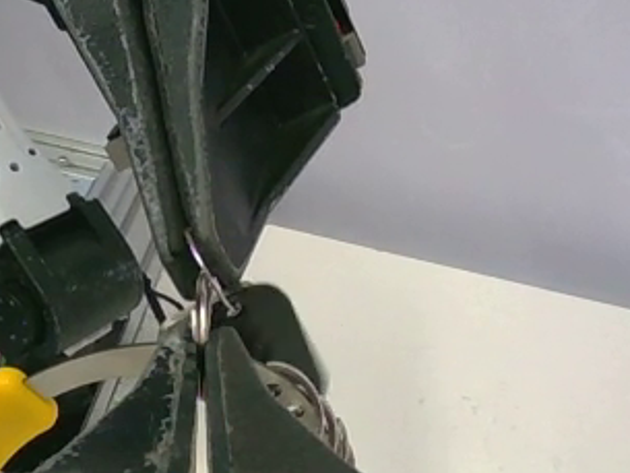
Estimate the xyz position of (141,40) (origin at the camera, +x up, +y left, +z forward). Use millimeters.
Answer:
(43, 38, 172)

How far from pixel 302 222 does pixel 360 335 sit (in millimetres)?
189

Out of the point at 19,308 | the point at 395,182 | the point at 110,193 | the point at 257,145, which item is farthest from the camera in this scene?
the point at 395,182

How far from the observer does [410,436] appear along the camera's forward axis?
58.1 centimetres

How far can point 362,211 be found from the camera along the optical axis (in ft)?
2.618

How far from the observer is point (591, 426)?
2.066 feet

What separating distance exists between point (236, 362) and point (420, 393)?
0.513 meters

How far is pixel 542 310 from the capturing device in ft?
2.394

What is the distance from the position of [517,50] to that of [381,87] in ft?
0.376

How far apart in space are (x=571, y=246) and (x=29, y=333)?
1.779ft

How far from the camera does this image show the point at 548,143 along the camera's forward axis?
735mm

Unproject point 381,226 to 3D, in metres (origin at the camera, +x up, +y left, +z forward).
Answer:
(0.010, -0.063, 0.805)

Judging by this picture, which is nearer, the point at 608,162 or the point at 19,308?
the point at 19,308

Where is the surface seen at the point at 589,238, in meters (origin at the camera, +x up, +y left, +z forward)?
(-0.002, -0.254, 0.790)

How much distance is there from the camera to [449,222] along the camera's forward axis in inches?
31.27

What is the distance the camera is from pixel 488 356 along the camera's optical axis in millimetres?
667

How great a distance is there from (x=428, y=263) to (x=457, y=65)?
17.7 cm

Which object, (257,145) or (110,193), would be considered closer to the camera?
(257,145)

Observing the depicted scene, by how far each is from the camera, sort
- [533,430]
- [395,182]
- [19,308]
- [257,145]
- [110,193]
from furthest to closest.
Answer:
[395,182], [110,193], [533,430], [19,308], [257,145]

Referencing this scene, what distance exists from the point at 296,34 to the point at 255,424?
13.0cm

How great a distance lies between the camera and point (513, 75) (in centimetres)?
70.2

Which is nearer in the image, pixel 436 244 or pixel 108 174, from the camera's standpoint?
pixel 108 174

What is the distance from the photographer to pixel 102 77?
0.170m
